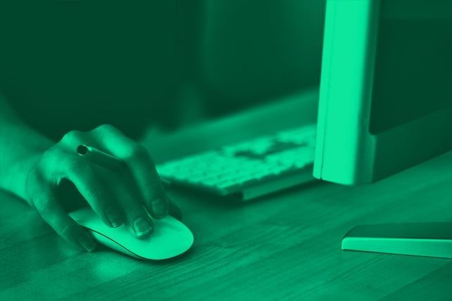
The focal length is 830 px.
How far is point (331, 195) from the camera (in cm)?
83.0
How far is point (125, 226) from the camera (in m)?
0.703
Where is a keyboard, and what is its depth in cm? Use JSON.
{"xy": [248, 165], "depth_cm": 85.8}
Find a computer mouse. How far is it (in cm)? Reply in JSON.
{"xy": [135, 247], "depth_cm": 68.0}
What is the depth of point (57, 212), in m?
0.721
